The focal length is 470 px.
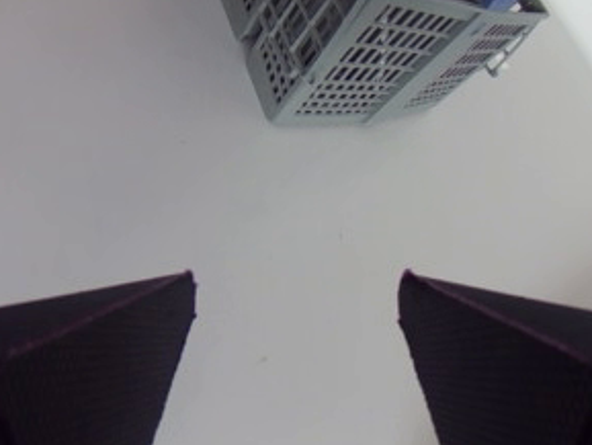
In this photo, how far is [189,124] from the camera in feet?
0.786

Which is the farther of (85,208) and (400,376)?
(400,376)

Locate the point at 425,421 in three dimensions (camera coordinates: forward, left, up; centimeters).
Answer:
(23.6, -7.0, -11.2)

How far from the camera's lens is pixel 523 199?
346 millimetres

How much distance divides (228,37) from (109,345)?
243 mm

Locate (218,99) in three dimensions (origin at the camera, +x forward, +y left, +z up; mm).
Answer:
(253, 44, 68)

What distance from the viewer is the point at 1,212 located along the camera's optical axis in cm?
18.0

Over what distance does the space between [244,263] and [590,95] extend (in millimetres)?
535

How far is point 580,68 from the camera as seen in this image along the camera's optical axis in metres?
0.531

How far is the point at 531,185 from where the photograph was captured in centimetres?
35.9

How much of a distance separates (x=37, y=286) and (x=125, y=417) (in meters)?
0.128

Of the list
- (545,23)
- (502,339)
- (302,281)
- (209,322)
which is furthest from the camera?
(545,23)

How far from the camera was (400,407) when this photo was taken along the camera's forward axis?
0.234 metres

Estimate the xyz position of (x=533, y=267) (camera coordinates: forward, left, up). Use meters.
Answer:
(0.323, -0.180, -0.039)

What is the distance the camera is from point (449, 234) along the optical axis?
29.4 centimetres

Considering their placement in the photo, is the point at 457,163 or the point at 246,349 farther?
the point at 457,163

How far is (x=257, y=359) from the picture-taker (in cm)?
21.2

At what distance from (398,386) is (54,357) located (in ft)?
0.699

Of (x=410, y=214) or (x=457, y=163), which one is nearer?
(x=410, y=214)

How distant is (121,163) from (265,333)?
10.7 centimetres

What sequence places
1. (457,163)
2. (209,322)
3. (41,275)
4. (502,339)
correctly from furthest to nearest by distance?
(457,163), (209,322), (41,275), (502,339)

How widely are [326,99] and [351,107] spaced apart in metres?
0.026

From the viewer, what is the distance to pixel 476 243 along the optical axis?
11.93 inches
